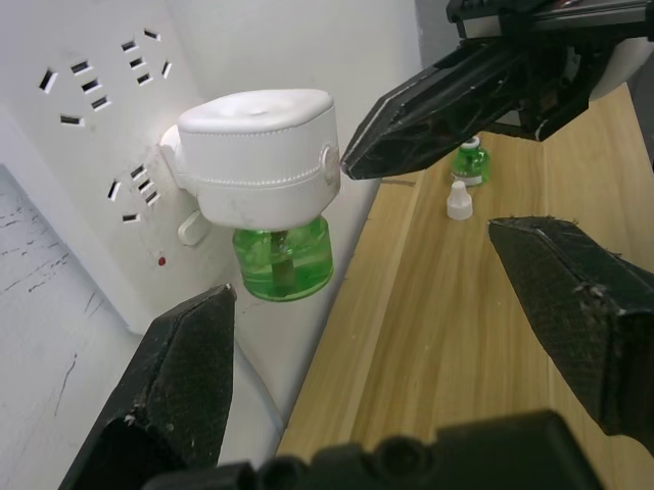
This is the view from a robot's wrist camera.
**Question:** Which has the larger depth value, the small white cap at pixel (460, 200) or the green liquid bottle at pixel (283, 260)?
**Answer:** the small white cap

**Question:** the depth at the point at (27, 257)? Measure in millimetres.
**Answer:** 134 millimetres

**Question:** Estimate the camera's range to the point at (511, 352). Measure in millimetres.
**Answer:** 279 millimetres

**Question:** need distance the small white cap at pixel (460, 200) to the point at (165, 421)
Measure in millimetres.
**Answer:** 343 millimetres

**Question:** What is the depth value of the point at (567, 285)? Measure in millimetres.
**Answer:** 73 millimetres

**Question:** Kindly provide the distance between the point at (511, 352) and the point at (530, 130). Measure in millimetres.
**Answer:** 179 millimetres

